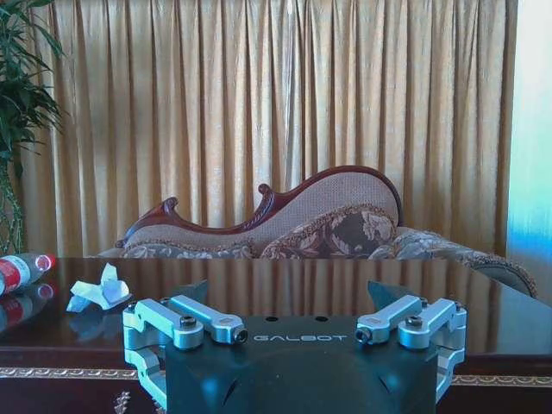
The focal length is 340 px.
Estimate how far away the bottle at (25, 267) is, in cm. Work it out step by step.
Real size ≈ 5.7 cm
Opposite edges: (24, 254), (28, 285)
Size in the image = √((28 − 24)² + (285 − 254)²) = 31 px
Distance = focal length × real size / size in the image = 340 × 5.7 / 31 = 62.5 cm
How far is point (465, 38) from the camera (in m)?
2.43
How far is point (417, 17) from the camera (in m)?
2.43
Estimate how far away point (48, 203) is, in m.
2.56
